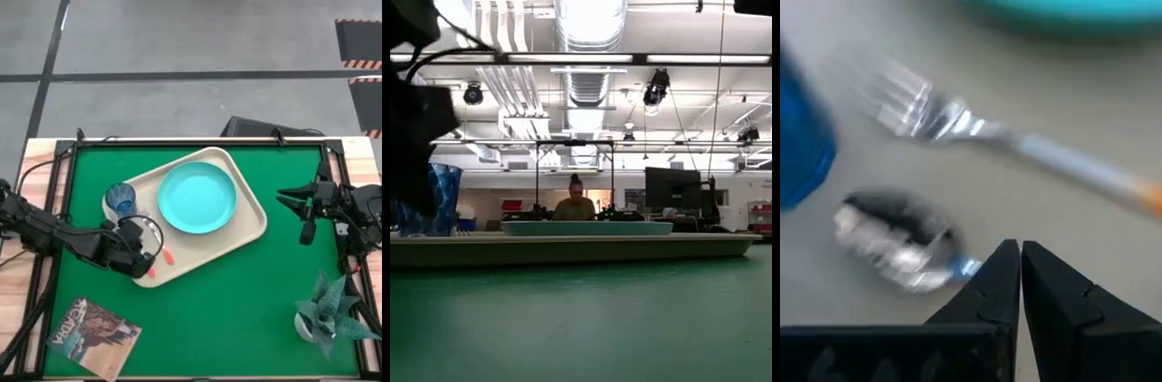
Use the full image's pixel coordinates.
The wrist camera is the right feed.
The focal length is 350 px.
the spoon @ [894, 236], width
Around 1.3 in across.
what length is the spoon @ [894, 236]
Estimated 2.3 in.
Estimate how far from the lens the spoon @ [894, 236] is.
Maybe 5.4 in.
